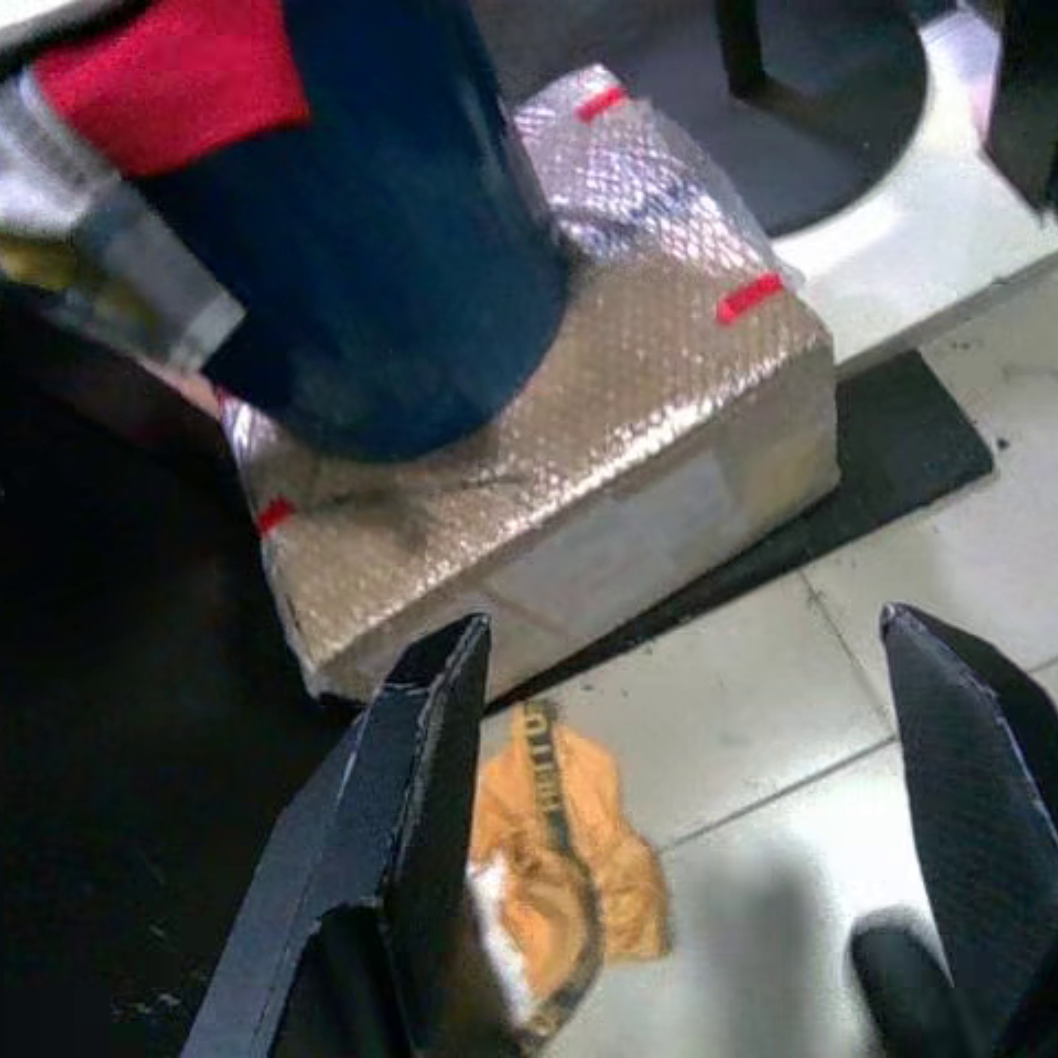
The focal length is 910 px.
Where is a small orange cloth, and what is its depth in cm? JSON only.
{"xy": [580, 887], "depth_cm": 71.8}
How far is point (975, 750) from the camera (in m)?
0.087
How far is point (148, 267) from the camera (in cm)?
35.7
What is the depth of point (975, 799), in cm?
8.6
